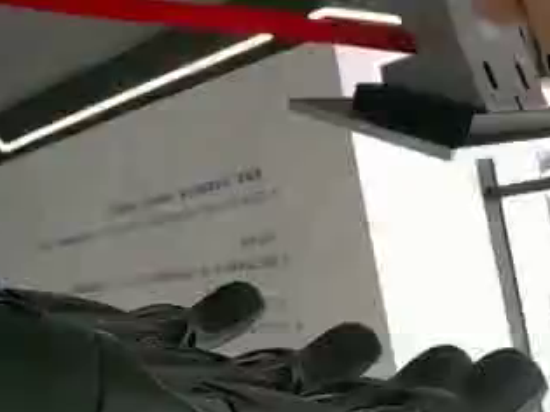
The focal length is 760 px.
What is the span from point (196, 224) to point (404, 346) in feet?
4.20

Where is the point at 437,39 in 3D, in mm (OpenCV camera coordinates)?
(252, -259, 1141)

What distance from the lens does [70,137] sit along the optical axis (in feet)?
15.05

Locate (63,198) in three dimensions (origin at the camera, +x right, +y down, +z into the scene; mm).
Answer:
(-1251, -53, 4660)

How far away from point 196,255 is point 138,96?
0.99 meters

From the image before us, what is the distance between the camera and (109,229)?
437.2 centimetres

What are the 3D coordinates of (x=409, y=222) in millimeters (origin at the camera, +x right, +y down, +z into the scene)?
(609, 73, 3369)

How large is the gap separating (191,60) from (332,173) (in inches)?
43.59

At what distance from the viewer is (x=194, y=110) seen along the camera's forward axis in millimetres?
3865

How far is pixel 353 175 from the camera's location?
321.1 cm

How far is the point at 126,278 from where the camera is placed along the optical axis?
4274 millimetres

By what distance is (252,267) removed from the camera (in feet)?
11.88

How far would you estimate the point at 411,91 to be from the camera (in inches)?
46.20

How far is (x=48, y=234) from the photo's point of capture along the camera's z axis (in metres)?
4.79

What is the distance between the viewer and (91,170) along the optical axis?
4.46 meters
